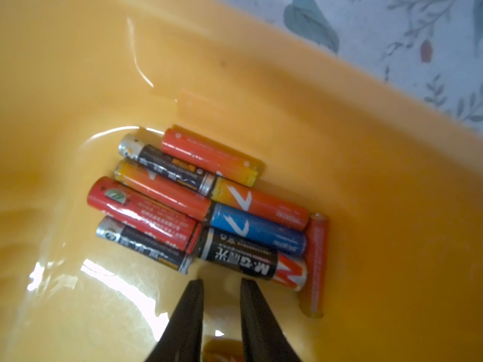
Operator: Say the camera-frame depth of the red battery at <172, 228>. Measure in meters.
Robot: 0.086
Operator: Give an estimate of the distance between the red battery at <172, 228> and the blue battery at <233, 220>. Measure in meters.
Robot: 0.026
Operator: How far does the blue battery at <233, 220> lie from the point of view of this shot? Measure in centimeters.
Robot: 8.7
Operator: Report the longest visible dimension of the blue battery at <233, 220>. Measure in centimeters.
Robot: 4.3
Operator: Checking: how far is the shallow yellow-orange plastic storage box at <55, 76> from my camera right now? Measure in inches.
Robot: 2.8
